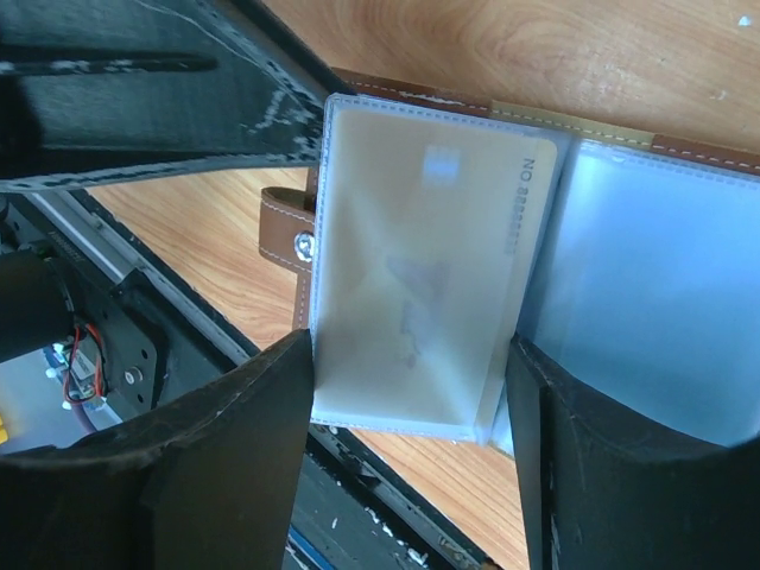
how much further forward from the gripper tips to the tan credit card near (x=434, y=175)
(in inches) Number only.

0.8

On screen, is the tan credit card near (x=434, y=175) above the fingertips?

yes

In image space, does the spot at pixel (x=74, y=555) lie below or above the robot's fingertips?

below

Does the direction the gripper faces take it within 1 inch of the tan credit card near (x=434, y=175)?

no

